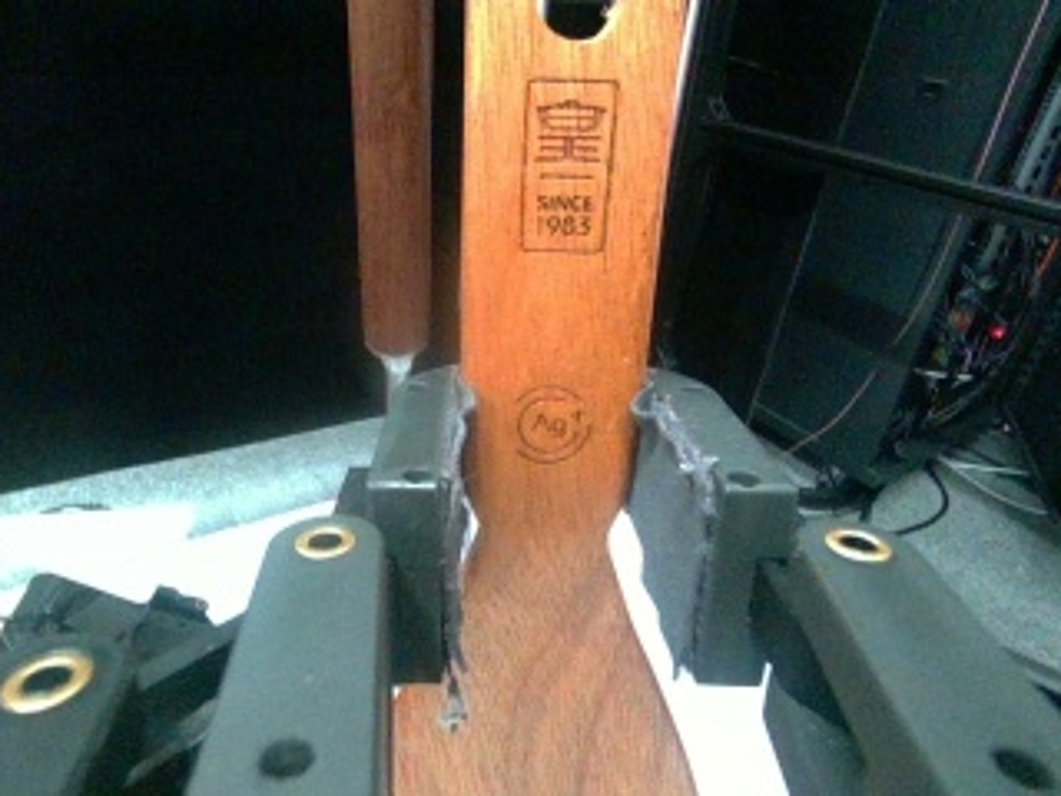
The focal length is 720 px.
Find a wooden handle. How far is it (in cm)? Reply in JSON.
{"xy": [396, 194], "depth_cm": 16.8}
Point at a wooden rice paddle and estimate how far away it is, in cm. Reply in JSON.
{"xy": [568, 104], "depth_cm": 8.5}
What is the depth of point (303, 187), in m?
1.252
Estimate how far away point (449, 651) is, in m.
0.079
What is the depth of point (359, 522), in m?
0.074
